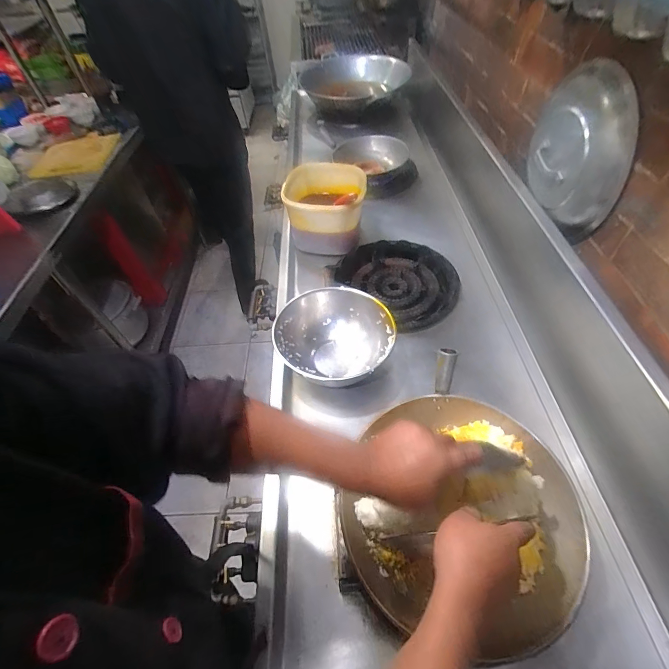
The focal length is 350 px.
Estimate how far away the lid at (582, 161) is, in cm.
71.9
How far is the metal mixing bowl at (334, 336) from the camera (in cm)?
78.9
